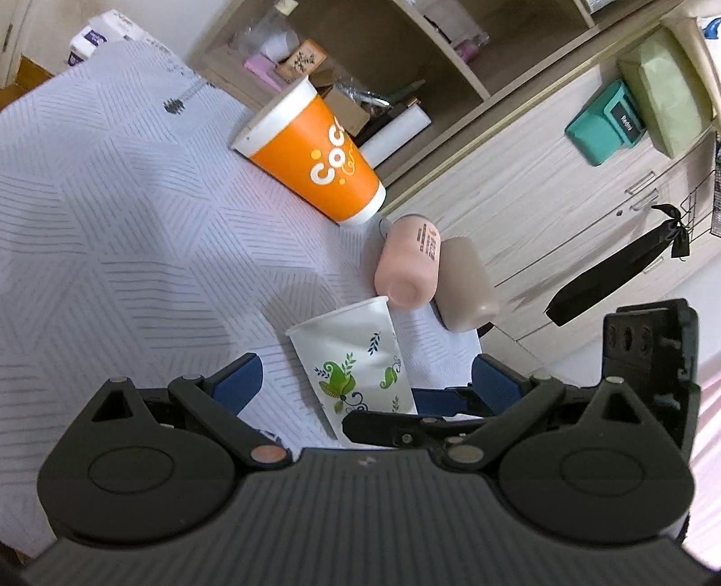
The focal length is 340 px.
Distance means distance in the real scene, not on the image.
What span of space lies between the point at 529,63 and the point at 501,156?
212 mm

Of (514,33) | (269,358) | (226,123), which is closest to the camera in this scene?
(269,358)

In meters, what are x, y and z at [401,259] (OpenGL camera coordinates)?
(0.034, 0.016, -0.302)

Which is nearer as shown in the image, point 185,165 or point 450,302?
point 185,165

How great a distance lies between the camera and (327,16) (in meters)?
0.629

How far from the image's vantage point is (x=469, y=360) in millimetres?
411

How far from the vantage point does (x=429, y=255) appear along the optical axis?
0.317 m

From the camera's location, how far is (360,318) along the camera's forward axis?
0.176 metres

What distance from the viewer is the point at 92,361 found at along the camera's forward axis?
4.37 inches

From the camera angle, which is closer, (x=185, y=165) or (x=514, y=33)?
(x=185, y=165)

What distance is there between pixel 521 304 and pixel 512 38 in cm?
73.7

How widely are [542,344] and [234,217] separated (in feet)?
4.108

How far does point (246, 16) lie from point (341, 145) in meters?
0.497

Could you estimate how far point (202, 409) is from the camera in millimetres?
74

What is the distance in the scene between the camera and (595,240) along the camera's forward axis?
2.413 ft

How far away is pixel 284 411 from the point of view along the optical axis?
0.181 m

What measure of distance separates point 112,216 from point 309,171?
16.0 centimetres

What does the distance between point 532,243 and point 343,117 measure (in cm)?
53.2

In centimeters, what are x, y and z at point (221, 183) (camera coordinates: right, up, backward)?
(-11.1, 7.2, -23.7)

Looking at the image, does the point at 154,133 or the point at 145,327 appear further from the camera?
the point at 154,133

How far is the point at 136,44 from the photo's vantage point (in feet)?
0.720

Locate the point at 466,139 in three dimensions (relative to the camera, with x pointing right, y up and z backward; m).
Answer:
(0.196, 0.265, -0.588)

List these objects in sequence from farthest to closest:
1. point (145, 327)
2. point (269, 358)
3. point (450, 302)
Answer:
point (450, 302), point (269, 358), point (145, 327)
